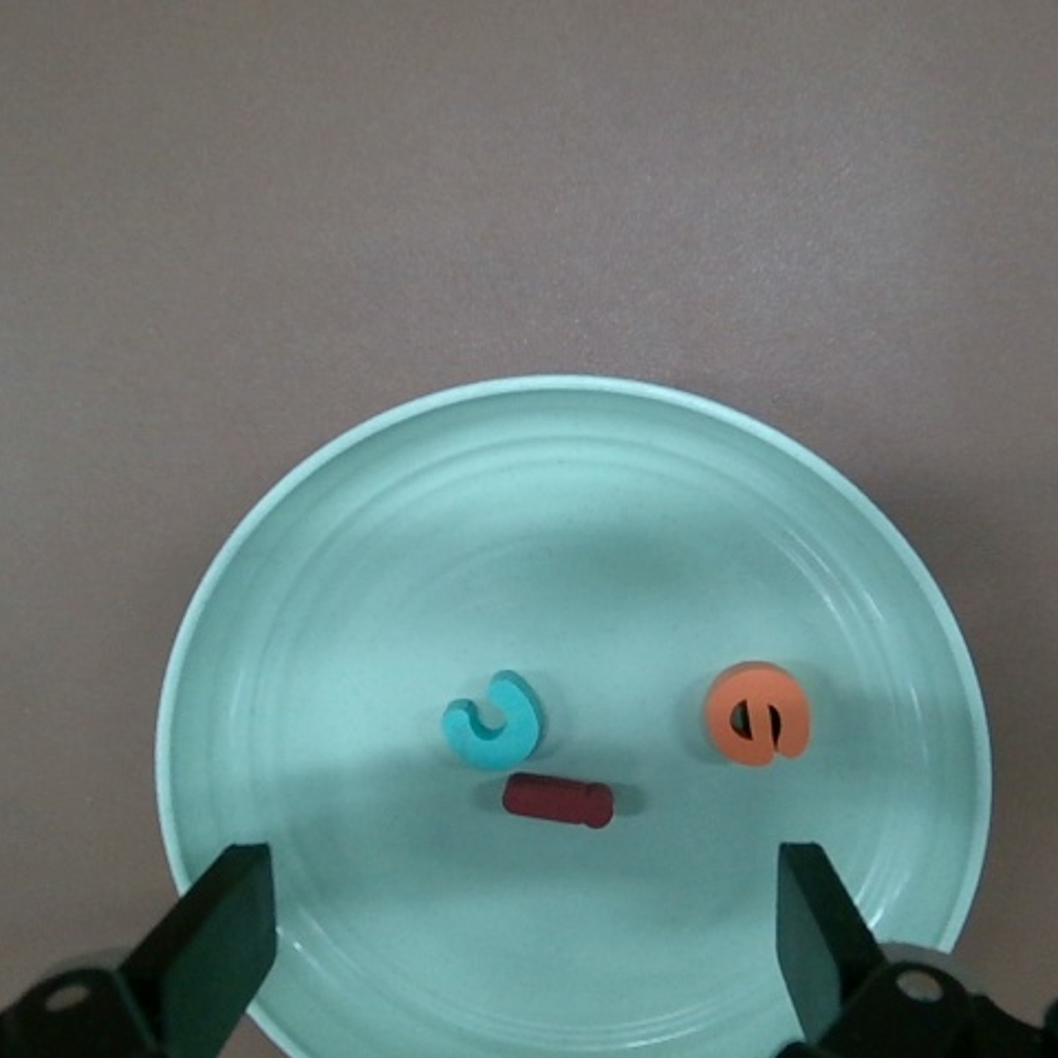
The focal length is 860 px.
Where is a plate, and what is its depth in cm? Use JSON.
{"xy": [611, 541], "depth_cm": 21.4}
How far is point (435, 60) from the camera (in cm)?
20.6
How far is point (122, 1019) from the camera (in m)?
0.099
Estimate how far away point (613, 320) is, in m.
0.212
